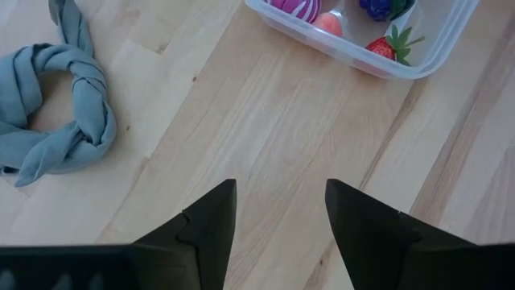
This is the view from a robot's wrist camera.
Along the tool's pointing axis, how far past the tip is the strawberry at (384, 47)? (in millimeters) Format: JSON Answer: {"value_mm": 136}
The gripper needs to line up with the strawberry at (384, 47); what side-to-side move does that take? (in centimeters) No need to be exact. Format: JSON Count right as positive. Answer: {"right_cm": 9}
